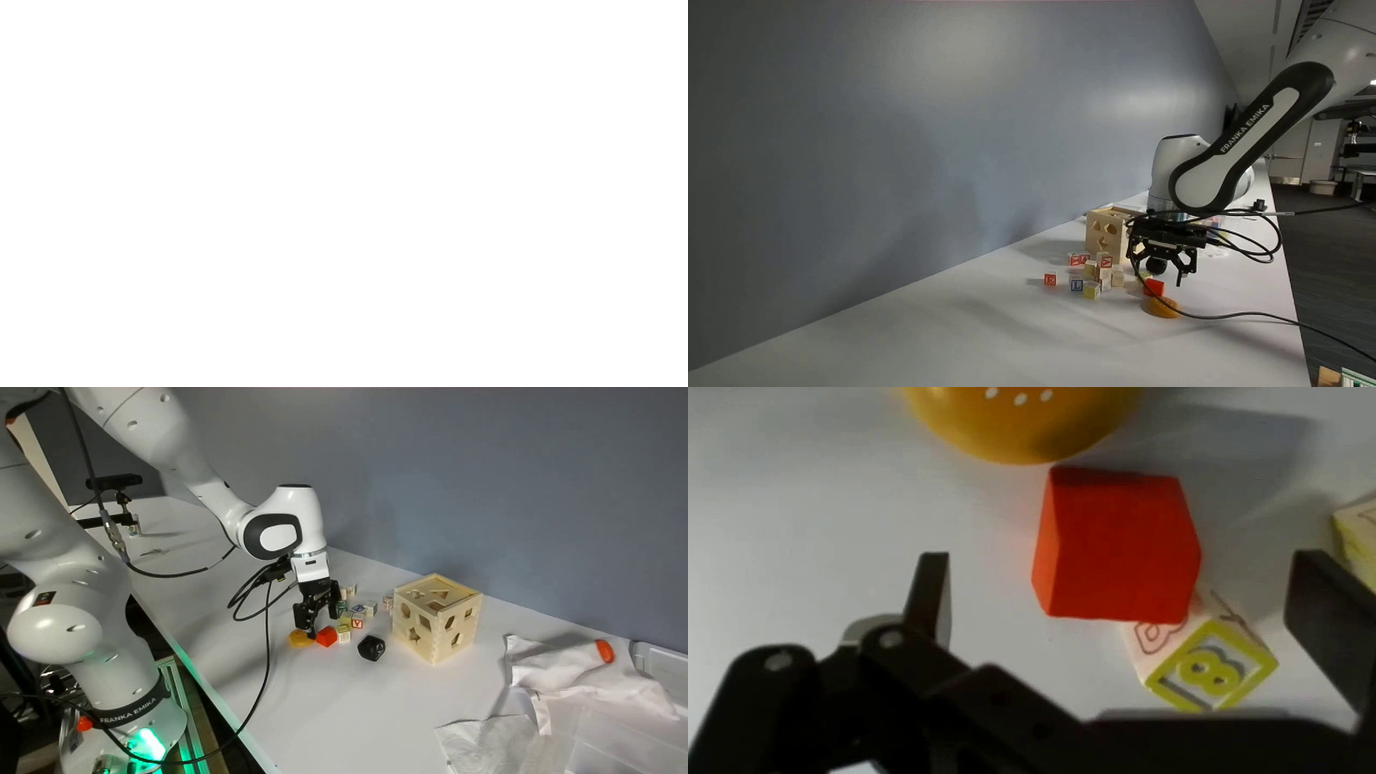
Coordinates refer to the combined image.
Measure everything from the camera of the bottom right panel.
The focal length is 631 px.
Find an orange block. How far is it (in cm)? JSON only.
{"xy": [1123, 546], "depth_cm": 17.2}
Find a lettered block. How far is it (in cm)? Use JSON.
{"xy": [1206, 670], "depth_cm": 19.5}
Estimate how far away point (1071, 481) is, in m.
0.188
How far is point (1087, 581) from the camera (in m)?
0.174
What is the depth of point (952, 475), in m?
0.192
